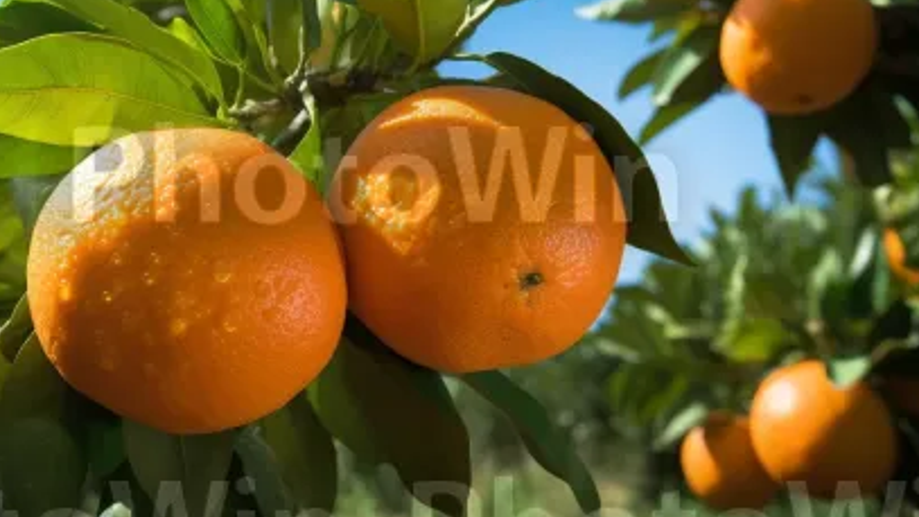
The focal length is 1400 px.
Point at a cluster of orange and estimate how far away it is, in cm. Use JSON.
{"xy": [285, 263], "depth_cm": 33.3}
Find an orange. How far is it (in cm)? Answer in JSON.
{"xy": [186, 281], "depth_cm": 32.9}
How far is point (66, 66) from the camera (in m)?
0.36
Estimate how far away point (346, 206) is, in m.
0.36
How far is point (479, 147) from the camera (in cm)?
34.7
